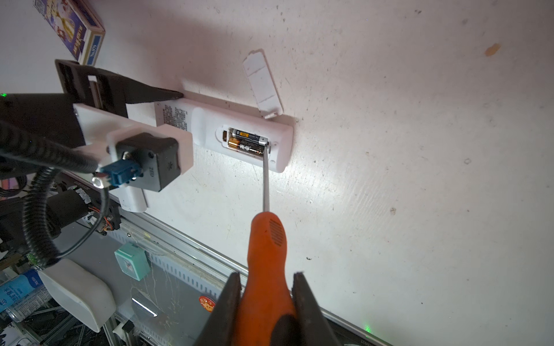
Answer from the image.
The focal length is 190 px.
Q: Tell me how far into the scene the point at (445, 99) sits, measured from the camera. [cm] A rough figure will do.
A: 15 cm
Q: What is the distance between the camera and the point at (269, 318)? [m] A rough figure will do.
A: 0.06 m
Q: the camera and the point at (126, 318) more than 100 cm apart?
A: no
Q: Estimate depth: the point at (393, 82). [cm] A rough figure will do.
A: 16 cm
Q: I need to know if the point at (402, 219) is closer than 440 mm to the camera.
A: yes
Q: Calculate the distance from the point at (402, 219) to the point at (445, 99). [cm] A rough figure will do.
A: 11 cm
